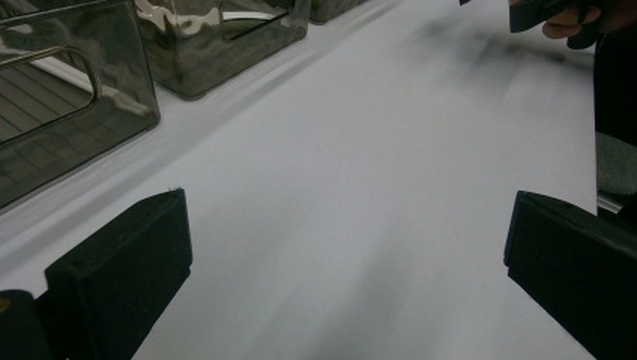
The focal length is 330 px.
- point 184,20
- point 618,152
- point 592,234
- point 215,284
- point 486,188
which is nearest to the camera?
point 592,234

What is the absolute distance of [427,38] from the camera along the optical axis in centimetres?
35.2

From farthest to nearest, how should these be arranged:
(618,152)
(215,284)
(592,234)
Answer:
(618,152)
(215,284)
(592,234)

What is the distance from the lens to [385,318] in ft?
0.48

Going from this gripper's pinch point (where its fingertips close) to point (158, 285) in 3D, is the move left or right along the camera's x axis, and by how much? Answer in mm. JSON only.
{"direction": "left", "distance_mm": 46}

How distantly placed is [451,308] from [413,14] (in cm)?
35.6

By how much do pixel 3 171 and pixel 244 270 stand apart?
0.11 meters

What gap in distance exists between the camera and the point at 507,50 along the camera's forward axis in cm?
36.0

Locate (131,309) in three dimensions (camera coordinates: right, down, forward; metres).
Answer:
(-0.037, 0.026, 0.065)

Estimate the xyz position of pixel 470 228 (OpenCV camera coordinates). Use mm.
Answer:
(88, 28, 188)

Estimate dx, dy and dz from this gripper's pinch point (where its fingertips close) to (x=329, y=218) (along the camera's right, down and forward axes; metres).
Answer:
(-0.004, 0.013, 0.065)

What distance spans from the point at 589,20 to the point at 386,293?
336 millimetres

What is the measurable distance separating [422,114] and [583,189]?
12.1cm

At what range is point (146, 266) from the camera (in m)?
0.07

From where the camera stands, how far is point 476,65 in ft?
1.07

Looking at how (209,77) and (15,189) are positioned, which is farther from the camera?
(209,77)

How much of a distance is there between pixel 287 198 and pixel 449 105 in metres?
0.17

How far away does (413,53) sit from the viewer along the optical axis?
0.32 metres

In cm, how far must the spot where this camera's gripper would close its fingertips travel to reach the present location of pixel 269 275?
6.3

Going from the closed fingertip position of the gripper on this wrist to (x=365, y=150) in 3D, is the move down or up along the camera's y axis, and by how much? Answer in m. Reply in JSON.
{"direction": "up", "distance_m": 0.027}

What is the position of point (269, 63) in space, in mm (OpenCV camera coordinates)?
(-41, -98, 274)

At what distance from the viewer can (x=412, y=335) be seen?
14.3cm

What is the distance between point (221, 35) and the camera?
0.22m

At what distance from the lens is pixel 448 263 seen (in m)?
0.17

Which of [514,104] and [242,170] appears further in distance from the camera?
[514,104]

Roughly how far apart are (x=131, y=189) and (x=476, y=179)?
8.26 inches

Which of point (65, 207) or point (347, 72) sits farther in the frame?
point (347, 72)
